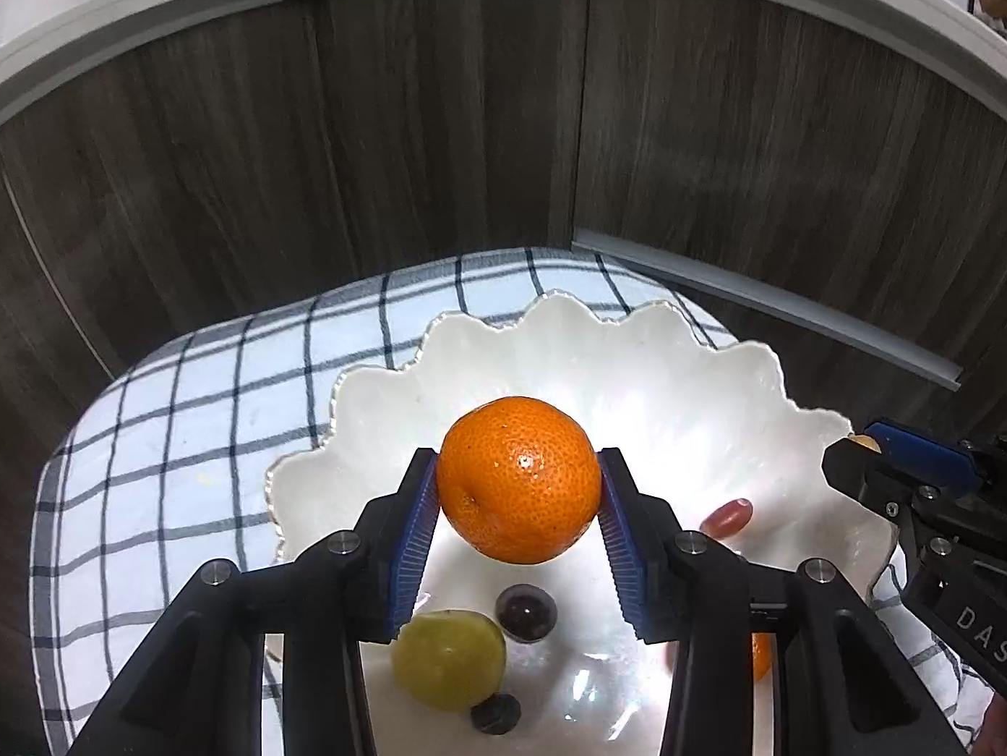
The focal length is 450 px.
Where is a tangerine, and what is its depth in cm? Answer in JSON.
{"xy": [517, 480], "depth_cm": 9.5}
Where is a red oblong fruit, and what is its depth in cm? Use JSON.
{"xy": [727, 516], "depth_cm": 20.0}
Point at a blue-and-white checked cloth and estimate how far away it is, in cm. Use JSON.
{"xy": [196, 432], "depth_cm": 25.0}
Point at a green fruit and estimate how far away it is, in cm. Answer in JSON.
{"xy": [447, 660], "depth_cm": 13.4}
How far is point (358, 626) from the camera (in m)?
0.063
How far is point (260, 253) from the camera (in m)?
0.536
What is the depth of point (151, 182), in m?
0.339
